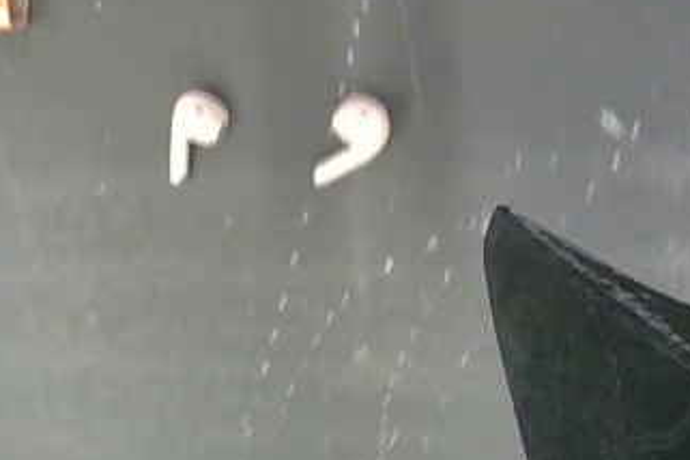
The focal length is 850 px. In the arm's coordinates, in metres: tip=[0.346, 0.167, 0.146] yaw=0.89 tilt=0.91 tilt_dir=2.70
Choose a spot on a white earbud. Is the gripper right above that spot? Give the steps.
White earbud: pixel (364, 119)
Going straight down, the gripper lands at: (355, 178)
Gap right in the picture ≈ 0.005 m
Gap up in the picture ≈ 0.019 m
Picture right, in the arm's axes = (cos(yaw), sin(yaw)) = (cos(0.89), sin(0.89)) = (0.629, 0.777)
Picture up, in the arm's axes = (-sin(yaw), cos(yaw)) = (-0.777, 0.629)
Move = gap right · picture right + gap up · picture up = 0.005 · (0.629, 0.777) + 0.019 · (-0.777, 0.629) = (-0.012, 0.016) m
Goal = tip + move = (0.346, 0.167) + (-0.012, 0.016) = (0.334, 0.183) m
Distance to move = √((-0.012)² + 0.016²) = 0.02000 m
Lined up (within 0.02 m)? 0.02000 ≥ 0.02, so no
